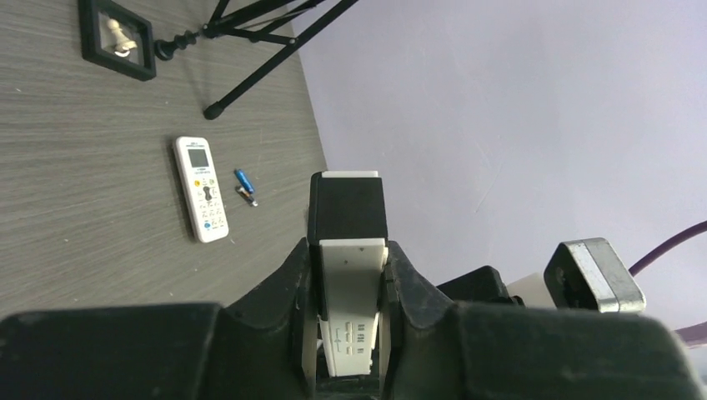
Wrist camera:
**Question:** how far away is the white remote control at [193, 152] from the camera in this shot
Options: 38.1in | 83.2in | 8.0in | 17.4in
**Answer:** 17.4in

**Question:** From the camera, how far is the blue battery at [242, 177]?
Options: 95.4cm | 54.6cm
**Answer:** 54.6cm

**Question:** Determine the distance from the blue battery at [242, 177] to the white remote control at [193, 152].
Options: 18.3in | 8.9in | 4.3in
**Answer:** 4.3in

